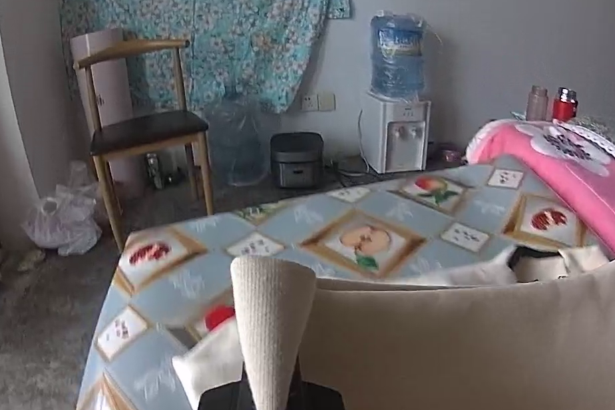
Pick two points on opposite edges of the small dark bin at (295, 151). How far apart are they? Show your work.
Actual size ≈ 21.9 cm
Edge pixels: (271, 160), (322, 160)
Size in the image = 322 − 271 = 51 px
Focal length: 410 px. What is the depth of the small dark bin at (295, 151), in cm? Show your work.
Depth = focal length × actual size / size in the image = 410 × 21.9 / 51 = 176.1 cm
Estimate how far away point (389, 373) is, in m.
0.14
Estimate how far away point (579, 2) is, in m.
1.64
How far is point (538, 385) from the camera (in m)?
0.15
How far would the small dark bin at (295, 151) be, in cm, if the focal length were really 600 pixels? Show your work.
Depth = focal length × actual size / size in the image = 600 × 21.9 / 51 = 257.6 cm
